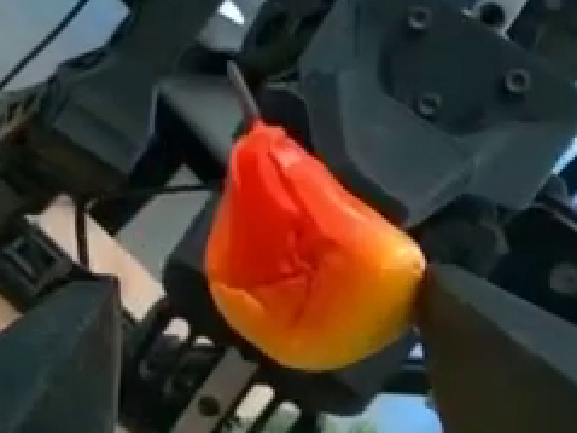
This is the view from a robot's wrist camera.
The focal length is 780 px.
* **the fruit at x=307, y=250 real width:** 3.1 centimetres
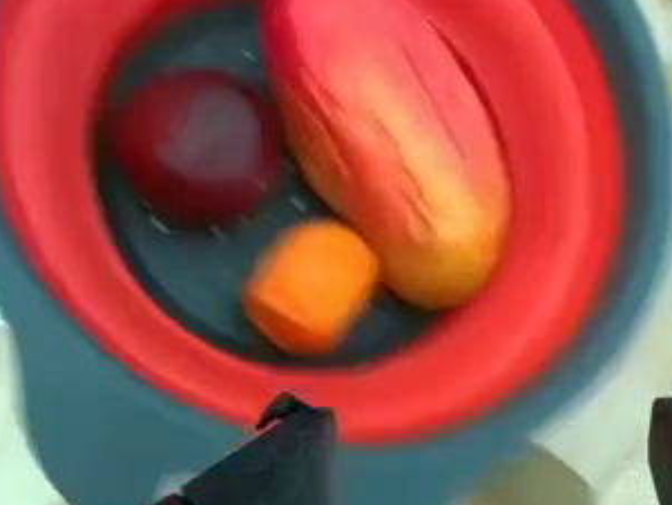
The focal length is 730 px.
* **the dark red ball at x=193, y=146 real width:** 4.8 centimetres
